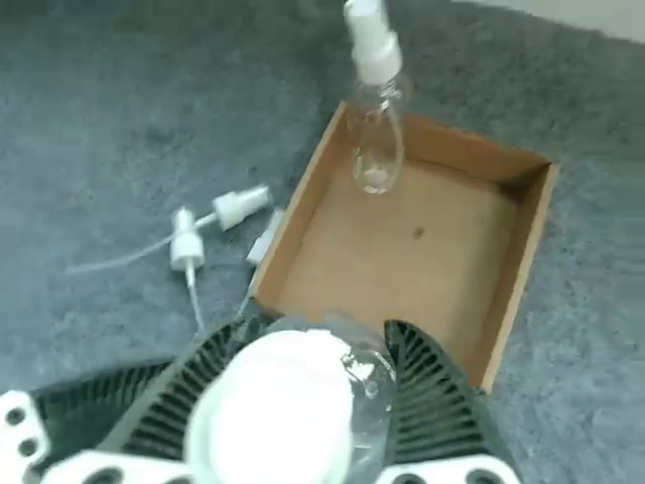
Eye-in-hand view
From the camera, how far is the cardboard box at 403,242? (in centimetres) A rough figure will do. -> ~32 centimetres
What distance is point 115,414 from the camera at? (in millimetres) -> ~160 millimetres
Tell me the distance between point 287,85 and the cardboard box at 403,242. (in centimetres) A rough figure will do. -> ~17 centimetres
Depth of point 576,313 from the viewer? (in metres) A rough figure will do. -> ~0.30 metres
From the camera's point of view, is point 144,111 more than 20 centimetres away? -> Yes
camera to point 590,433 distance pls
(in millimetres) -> ~270 millimetres
